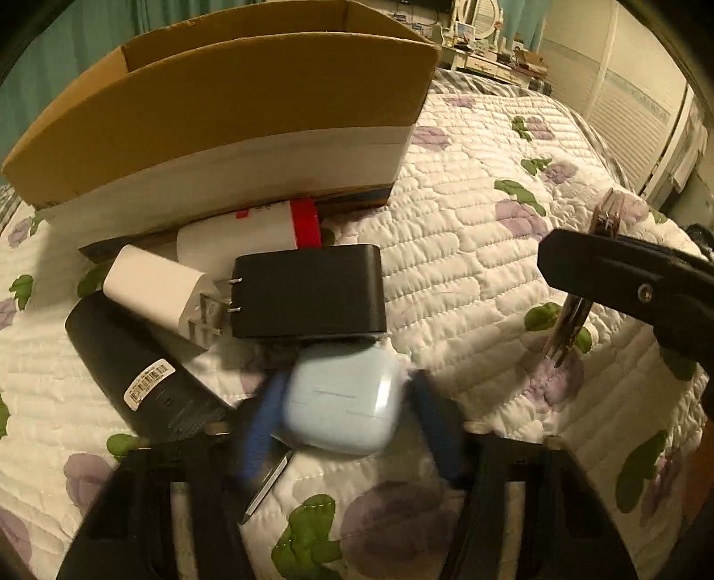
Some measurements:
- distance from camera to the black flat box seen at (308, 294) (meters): 0.11
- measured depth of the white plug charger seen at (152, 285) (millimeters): 94
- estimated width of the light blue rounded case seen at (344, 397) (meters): 0.05
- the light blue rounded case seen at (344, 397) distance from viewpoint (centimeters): 10
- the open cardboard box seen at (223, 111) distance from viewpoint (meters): 0.08
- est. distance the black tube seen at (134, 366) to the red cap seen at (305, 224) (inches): 4
